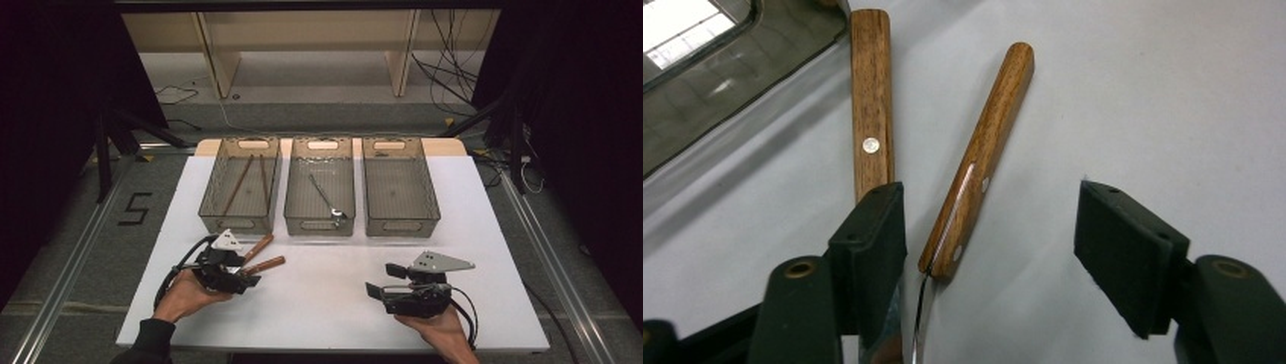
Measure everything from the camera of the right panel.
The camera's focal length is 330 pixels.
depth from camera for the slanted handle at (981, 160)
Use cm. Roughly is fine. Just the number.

12

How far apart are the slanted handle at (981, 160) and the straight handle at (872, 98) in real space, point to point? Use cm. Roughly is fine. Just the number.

5

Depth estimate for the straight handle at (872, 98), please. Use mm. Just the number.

126

